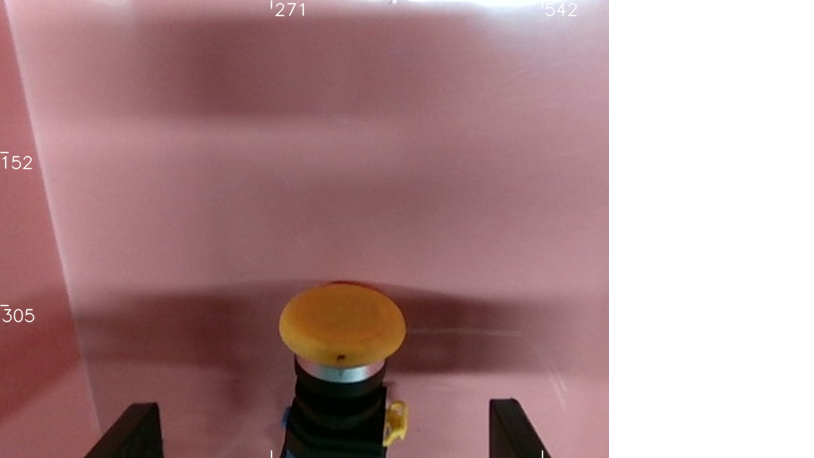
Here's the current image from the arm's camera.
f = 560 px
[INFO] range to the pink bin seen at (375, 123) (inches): 6.6
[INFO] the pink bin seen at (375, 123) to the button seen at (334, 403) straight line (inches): 3.5
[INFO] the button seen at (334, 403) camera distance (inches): 7.0
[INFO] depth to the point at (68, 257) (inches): 8.0
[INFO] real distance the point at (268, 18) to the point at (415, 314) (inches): 4.2
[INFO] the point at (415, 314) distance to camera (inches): 7.4
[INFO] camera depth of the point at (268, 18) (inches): 6.4
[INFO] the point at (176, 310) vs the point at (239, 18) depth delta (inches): 1.6
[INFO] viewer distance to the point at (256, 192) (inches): 7.2
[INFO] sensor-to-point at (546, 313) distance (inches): 7.1
